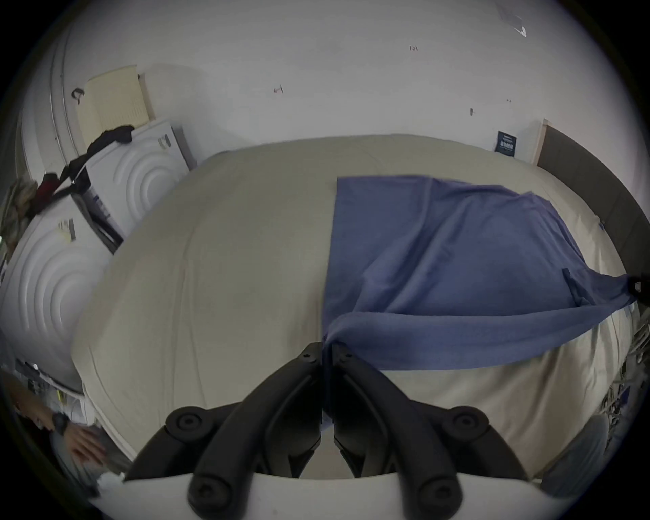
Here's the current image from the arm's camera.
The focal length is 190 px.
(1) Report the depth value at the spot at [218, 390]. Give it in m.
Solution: Around 0.16 m.
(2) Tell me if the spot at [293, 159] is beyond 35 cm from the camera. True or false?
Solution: True.
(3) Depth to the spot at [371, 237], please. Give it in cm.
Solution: Around 27 cm.
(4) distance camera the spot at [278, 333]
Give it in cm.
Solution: Around 20 cm.
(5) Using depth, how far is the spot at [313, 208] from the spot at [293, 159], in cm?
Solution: Around 31 cm.
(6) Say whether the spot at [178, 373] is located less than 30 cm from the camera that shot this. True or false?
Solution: True.
